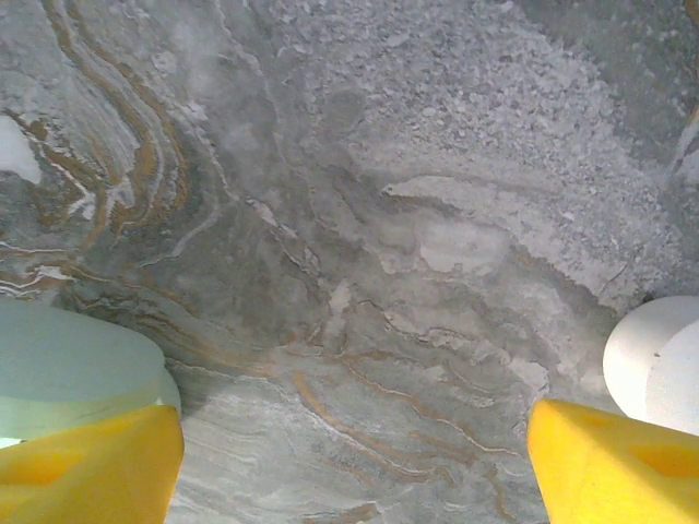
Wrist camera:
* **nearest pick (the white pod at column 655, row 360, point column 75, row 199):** white pod at column 655, row 360
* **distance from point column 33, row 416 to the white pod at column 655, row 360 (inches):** 5.3
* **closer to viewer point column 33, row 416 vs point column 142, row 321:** point column 33, row 416
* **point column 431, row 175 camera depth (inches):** 4.6
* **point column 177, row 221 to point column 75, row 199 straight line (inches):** 1.2
